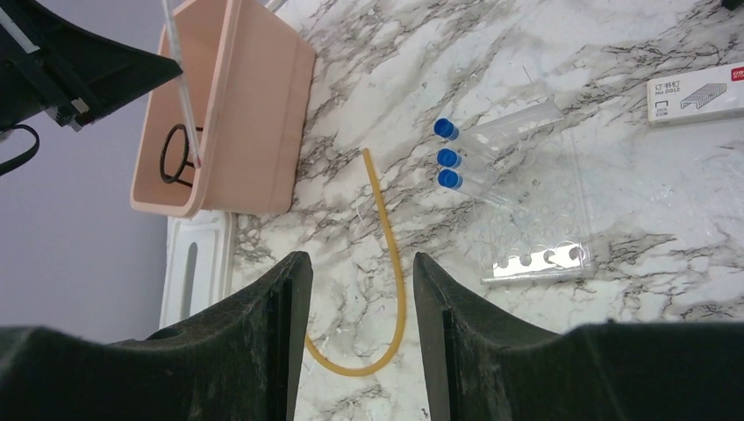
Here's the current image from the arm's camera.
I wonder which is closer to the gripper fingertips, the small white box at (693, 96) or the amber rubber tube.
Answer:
small white box
